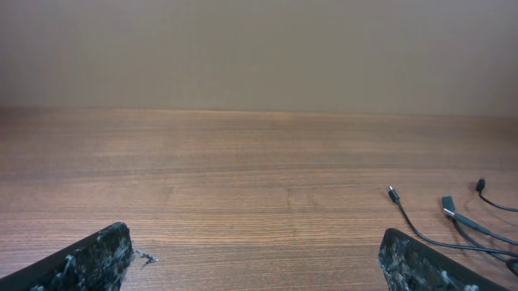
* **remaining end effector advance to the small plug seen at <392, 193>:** 0.24 m
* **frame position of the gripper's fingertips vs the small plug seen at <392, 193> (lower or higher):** lower
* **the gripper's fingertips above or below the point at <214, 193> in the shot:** below
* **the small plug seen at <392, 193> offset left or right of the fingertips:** right: 0.19 m
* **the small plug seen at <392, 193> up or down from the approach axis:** down
